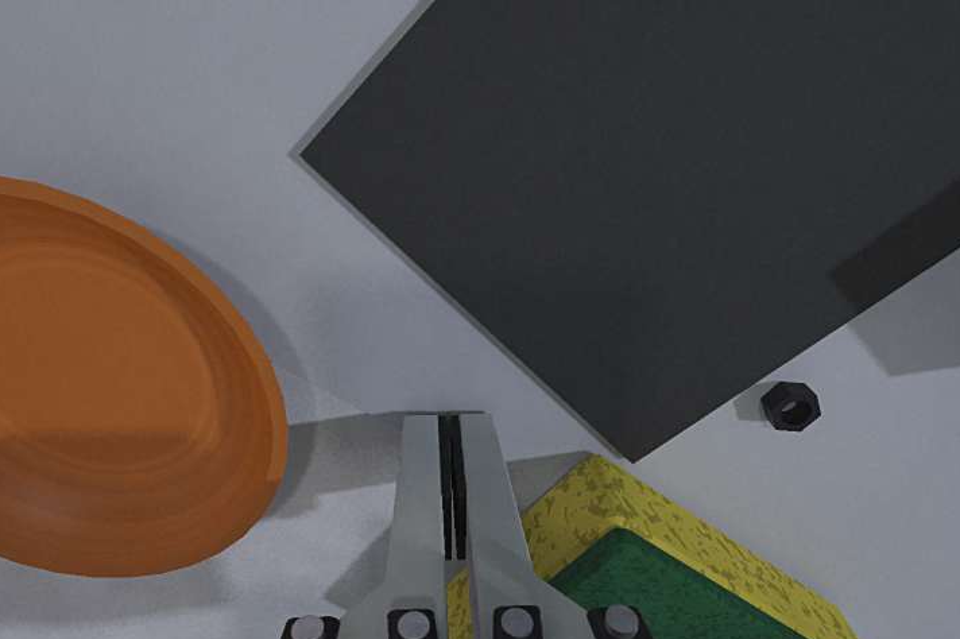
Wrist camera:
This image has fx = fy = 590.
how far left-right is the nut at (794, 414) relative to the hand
That's 77 millimeters right.
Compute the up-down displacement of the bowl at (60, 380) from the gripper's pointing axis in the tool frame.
Just 18 millimeters up.
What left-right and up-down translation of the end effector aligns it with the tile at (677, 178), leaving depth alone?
Just 41 millimeters right and 62 millimeters up.
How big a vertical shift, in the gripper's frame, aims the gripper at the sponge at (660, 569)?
Roughly 8 millimeters down.
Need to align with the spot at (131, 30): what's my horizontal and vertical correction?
Approximately 54 millimeters left and 86 millimeters up.
